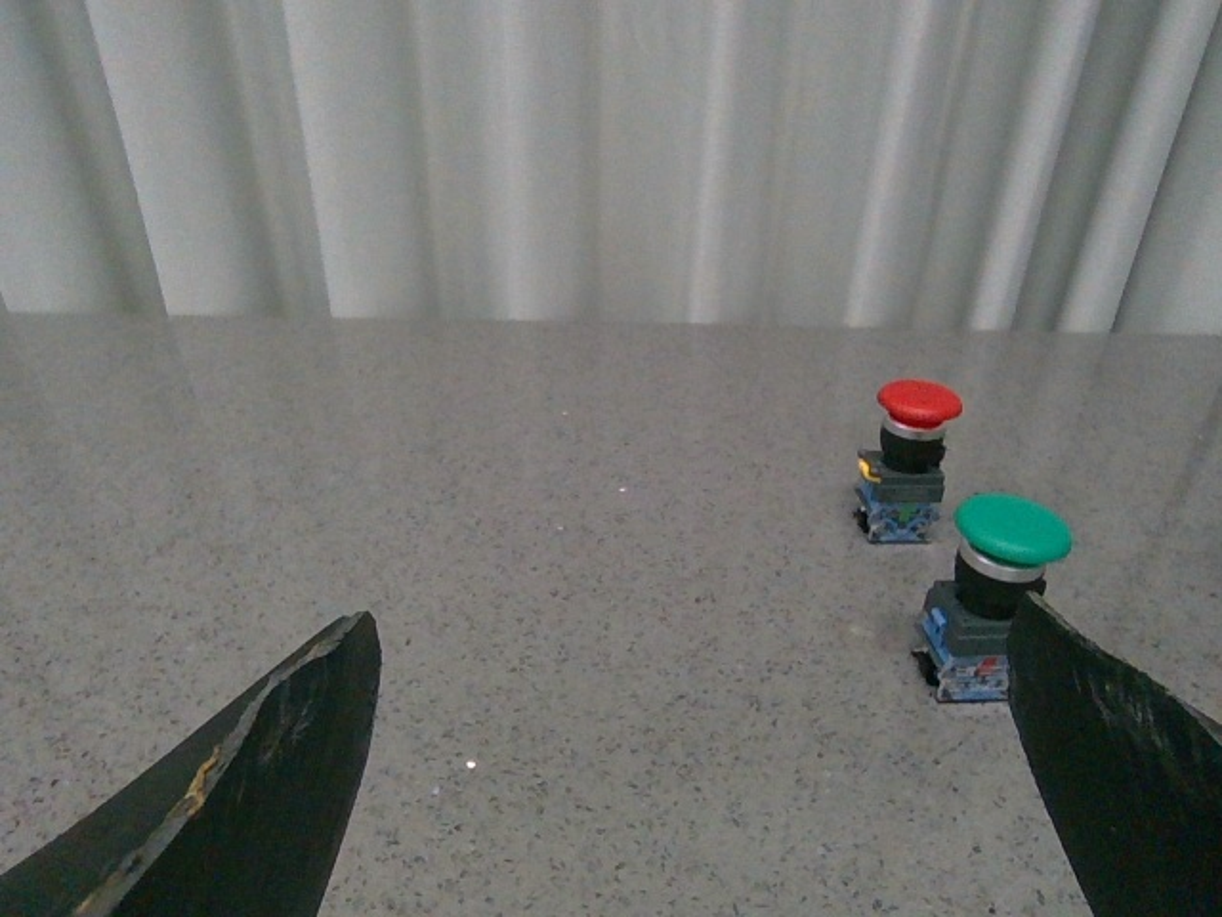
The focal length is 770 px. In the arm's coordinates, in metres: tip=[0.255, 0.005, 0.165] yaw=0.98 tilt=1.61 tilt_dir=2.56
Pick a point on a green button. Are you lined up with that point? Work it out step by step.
Green button: at (997, 598)
Where the gripper would land if lowered straight down: below the picture
Offset right in the picture ≈ 0.128 m
Offset up in the picture ≈ 0.134 m
Picture right, in the arm's axes = (cos(yaw), sin(yaw)) = (cos(0.98), sin(0.98)) = (0.557, 0.830)
Picture up, in the arm's axes = (-sin(yaw), cos(yaw)) = (-0.830, 0.557)
Move = offset right × picture right + offset up × picture up = 0.128 × (0.557, 0.830) + 0.134 × (-0.830, 0.557) = (-0.040, 0.181) m
New position = tip + move = (0.255, 0.005) + (-0.040, 0.181) = (0.215, 0.186) m
Length of the move = √((-0.040)² + 0.181²) = 0.185 m
Lined up (within 0.02 m)? 0.185 ≥ 0.02, so no
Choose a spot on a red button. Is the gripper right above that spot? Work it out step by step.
Red button: at (915, 461)
Where the gripper would land if lowered straight down: below the picture
Offset right in the picture ≈ 0.136 m
Offset up in the picture ≈ 0.241 m
Picture right, in the arm's axes = (cos(yaw), sin(yaw)) = (cos(0.98), sin(0.98)) = (0.557, 0.830)
Picture up, in the arm's axes = (-sin(yaw), cos(yaw)) = (-0.830, 0.557)
Move = offset right × picture right + offset up × picture up = 0.136 × (0.557, 0.830) + 0.241 × (-0.830, 0.557) = (-0.124, 0.247) m
New position = tip + move = (0.255, 0.005) + (-0.124, 0.247) = (0.131, 0.252) m
Length of the move = √((-0.124)² + 0.247²) = 0.276 m
Lined up (within 0.02 m)? 0.276 ≥ 0.02, so no
